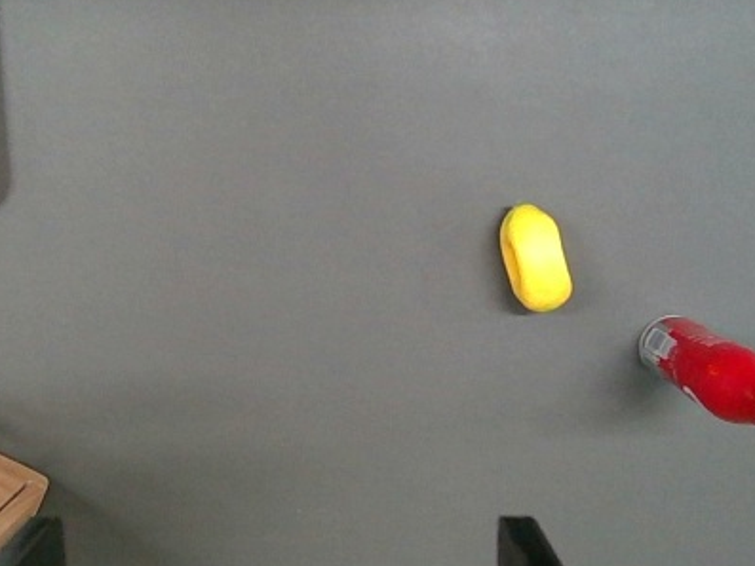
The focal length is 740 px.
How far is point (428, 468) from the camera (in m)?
0.63
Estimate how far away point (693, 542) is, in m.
0.64
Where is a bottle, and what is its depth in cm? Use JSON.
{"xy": [714, 369], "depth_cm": 49.2}
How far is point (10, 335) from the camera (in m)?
0.62
